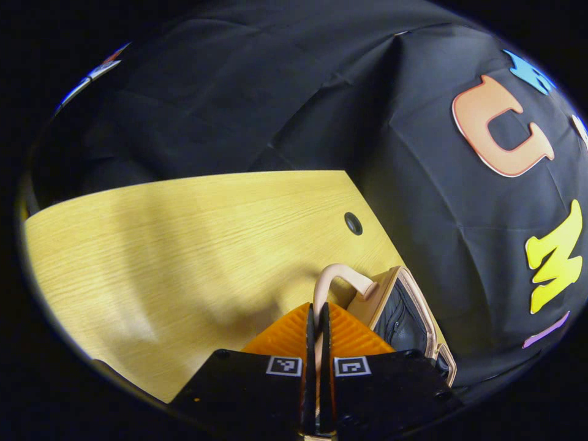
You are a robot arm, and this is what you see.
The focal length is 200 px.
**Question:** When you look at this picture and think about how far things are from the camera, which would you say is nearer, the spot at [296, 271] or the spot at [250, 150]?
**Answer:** the spot at [296, 271]

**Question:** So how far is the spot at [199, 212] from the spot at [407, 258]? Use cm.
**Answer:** 46.4 centimetres

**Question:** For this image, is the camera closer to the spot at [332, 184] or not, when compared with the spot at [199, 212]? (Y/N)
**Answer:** N

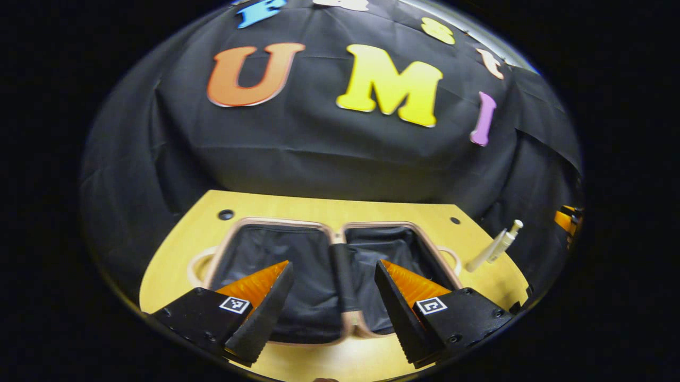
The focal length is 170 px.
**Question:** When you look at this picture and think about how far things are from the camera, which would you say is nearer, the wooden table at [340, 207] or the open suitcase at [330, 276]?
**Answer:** the open suitcase

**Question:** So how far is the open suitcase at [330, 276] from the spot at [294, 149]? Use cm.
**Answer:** 38.2 centimetres

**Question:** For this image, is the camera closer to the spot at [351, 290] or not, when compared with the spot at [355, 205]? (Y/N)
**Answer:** Y

